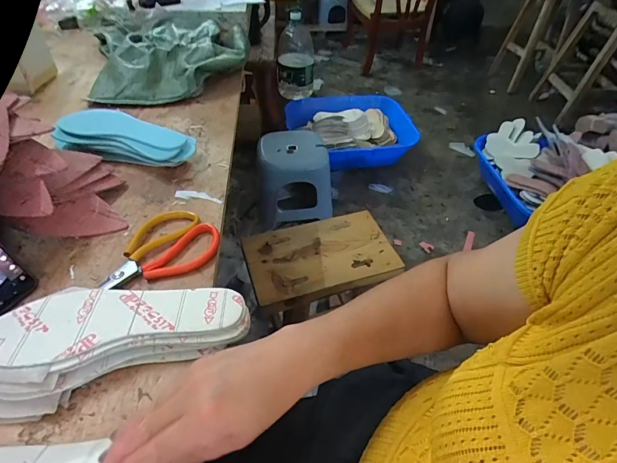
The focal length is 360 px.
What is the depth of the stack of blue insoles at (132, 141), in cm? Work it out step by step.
Opposite edges: (57, 120), (194, 154)
True span ≈ 23.2 cm
Span in pixels = √((194 - 57)² + (154 - 120)²) = 141 px
Distance = focal length · true span / span in pixels = 360 · 23.2 / 141 = 59.2 cm
